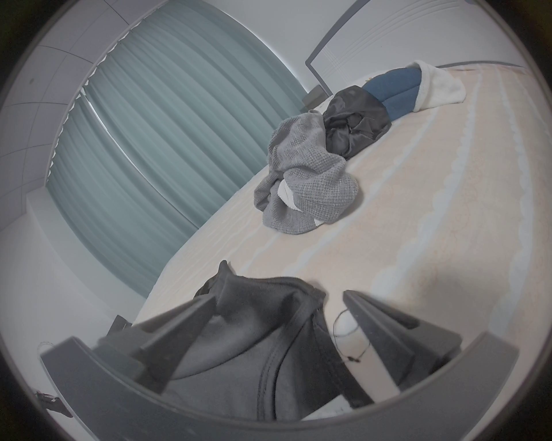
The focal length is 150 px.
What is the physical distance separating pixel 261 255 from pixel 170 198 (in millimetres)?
1494

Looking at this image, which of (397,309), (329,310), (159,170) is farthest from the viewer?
(159,170)

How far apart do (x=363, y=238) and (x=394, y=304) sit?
62 millimetres

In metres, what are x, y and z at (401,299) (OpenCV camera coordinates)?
(0.076, 0.048, 0.066)

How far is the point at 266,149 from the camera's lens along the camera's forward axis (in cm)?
128.6

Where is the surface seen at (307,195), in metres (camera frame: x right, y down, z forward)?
(0.034, -0.027, 0.155)

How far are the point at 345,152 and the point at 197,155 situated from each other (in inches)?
52.83

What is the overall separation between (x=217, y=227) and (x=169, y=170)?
1097 mm

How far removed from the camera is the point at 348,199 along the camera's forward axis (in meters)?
0.140

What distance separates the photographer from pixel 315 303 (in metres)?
0.095

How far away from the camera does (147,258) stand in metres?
1.441

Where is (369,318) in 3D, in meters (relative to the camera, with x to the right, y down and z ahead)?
(0.048, 0.050, 0.060)

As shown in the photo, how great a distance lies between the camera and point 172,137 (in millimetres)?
1069

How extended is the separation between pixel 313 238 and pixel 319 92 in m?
1.352

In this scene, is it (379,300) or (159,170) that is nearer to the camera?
(379,300)

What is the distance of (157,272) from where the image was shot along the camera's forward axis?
1534mm

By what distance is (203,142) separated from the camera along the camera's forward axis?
1.154 m

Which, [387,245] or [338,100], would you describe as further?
[338,100]

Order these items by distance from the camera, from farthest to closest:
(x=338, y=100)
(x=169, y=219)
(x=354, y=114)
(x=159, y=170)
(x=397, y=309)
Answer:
(x=169, y=219)
(x=159, y=170)
(x=338, y=100)
(x=354, y=114)
(x=397, y=309)

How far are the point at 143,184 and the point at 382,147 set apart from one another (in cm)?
178.5

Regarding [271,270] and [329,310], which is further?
[271,270]

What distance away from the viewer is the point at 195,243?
2.330 ft

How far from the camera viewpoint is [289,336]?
88 millimetres
